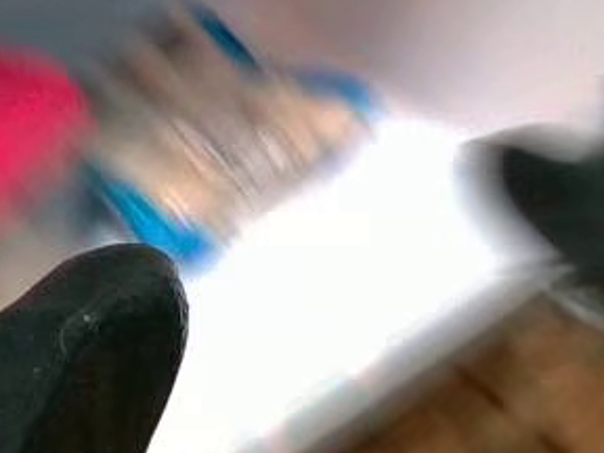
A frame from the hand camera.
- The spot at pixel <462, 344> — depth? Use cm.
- 32.5 centimetres
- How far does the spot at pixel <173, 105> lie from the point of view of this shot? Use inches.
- 13.4 inches
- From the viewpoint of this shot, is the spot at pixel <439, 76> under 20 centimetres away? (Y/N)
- N
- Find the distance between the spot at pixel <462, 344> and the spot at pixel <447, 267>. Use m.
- 0.032 metres
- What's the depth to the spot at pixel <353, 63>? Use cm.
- 40.7 centimetres
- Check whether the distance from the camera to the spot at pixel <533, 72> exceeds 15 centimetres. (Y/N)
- Y
